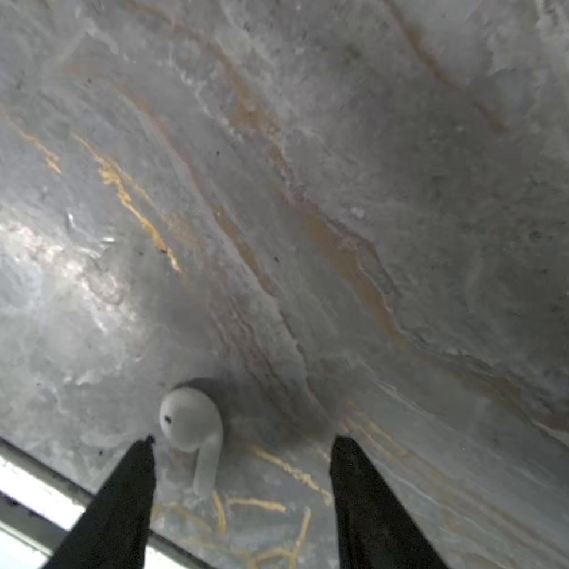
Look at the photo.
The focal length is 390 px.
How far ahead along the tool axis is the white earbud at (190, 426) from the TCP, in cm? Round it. Something like 2 cm.
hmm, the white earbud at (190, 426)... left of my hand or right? Left, I think.
